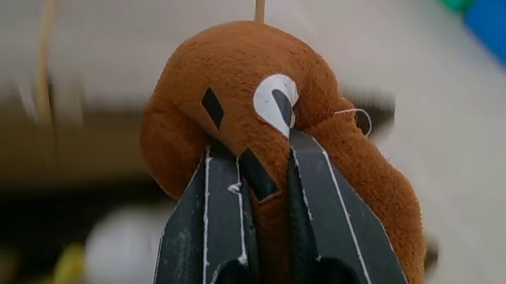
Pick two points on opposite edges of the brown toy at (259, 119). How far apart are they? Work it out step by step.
True size ≈ 5.6 cm
Opposite edges: (152, 173), (336, 81)
Size in the image = √((336 - 152)² + (173 - 81)²) = 206 px
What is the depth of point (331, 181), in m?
0.069
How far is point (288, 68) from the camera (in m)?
0.093
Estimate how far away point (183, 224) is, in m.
0.064
